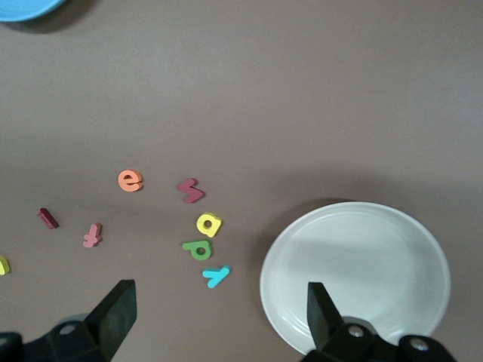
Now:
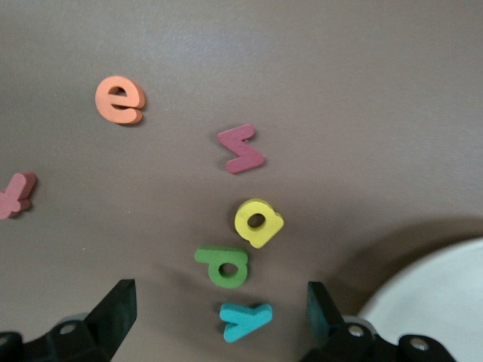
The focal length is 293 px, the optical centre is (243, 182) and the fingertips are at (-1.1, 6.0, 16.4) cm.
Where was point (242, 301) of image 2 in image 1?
[213, 265]
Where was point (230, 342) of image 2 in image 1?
[212, 287]
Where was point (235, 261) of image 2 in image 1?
[203, 246]
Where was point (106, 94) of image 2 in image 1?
[123, 179]
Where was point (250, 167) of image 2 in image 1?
[198, 198]
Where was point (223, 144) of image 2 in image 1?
[182, 190]
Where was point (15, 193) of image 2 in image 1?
[93, 234]
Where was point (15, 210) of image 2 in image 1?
[95, 242]
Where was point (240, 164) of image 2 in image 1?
[193, 197]
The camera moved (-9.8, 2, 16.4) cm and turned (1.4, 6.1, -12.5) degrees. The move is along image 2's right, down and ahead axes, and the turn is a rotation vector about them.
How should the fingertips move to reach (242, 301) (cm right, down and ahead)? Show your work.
Same point in image 1: (213, 265)
Lens distortion: small
Corrected for the turn = (213, 265) rotated by (-1.4, -6.1, 12.5) degrees = (162, 262)
Shift in x = 162 - 242 = -80 px
Pixels from centre = 162 - 243 = -81 px
Depth = (focal length * move right - pixels from centre * move ahead) / shift = (293 * (-9.8) - (-81) * 16.4) / (-80) = (-2871.4 - (-1328.4)) / (-80) = -1543 / (-80) = 19.3 cm
Right of the camera = (x - centre x) * depth / focal length = (242 - 243) * 19.3 / 293 = -0.1 cm
Down from the camera = (y - centre y) * depth / focal length = (301 - 182) * 19.3 / 293 = 7.8 cm
From the fingertips = (right, down, depth) - fingertips = (-0.1, 7.8, 19.3) - (-1.1, 6.0, 16.4) = (1.0, 1.8, 2.9) cm
Between the fingers? no
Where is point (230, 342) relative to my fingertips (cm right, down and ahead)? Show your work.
Same point in image 1: (212, 287)
Lens distortion: small
Corrected for the turn = (212, 287) rotated by (-1.4, -6.1, 12.5) degrees = (156, 284)
Shift in x = 156 - 230 = -74 px
Pixels from centre = 156 - 243 = -87 px
Depth = (focal length * move right - pixels from centre * move ahead) / shift = (293 * (-9.8) - (-87) * 16.4) / (-74) = (-2871.4 - (-1426.8)) / (-74) = -1444.6 / (-74) = 19.5 cm
Right of the camera = (x - centre x) * depth / focal length = (230 - 243) * 19.5 / 293 = -0.9 cm
Down from the camera = (y - centre y) * depth / focal length = (342 - 182) * 19.5 / 293 = 10.6 cm
From the fingertips = (right, down, depth) - fingertips = (-0.9, 10.6, 19.5) - (-1.1, 6.0, 16.4) = (0.2, 4.6, 3.1) cm
Between the fingers? no
